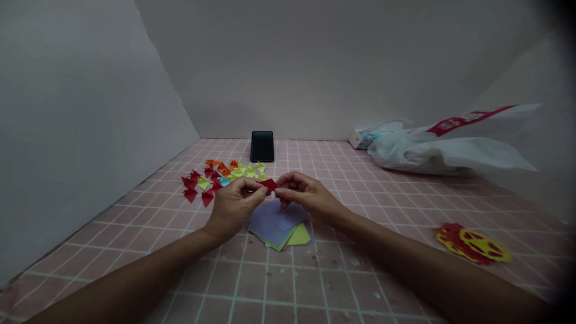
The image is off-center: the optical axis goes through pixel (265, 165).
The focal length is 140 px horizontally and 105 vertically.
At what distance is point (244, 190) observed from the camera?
10.16 inches

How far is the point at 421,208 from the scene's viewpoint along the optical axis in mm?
305

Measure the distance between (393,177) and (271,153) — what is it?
362mm

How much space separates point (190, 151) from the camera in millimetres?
516

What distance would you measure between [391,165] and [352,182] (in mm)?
136

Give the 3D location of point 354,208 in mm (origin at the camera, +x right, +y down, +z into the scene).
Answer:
(195, 126, 307)

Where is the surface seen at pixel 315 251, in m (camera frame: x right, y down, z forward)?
(0.083, 0.192, 0.235)

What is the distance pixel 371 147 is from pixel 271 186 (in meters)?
0.434

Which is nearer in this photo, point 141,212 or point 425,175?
point 141,212

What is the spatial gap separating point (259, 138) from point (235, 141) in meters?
0.138

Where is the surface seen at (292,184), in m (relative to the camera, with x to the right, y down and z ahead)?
(0.050, 0.049, 0.268)

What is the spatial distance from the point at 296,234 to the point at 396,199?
0.267 meters

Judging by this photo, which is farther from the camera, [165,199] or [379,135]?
[379,135]

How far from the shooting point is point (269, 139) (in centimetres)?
49.9

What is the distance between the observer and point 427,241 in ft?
0.810

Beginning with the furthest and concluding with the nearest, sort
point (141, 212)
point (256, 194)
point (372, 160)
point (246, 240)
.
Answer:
point (372, 160) → point (141, 212) → point (246, 240) → point (256, 194)

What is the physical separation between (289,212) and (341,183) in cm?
18.8

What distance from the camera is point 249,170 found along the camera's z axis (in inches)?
16.19

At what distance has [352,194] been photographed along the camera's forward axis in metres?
0.341

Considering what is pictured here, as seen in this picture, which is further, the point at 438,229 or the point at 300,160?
the point at 300,160

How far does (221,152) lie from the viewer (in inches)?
20.13

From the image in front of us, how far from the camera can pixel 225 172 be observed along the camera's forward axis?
1.300 feet

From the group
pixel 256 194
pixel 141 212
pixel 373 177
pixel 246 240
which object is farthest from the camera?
pixel 373 177
